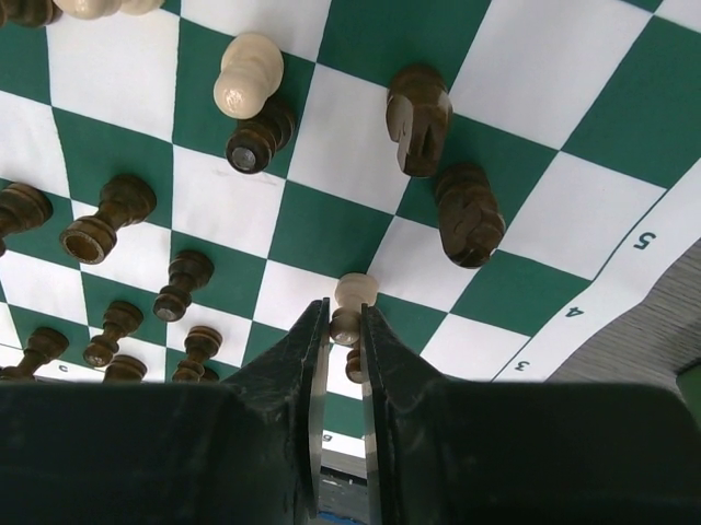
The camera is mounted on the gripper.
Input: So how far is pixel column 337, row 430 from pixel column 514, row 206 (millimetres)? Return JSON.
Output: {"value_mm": 162}
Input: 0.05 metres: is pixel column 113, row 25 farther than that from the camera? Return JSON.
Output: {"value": true}
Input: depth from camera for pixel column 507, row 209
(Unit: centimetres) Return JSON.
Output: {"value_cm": 13.7}
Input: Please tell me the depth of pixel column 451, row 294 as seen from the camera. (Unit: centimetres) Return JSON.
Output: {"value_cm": 16.3}
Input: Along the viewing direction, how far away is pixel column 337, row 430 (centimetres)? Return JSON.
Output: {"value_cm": 23.7}
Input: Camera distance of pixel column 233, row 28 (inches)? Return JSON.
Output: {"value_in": 4.4}
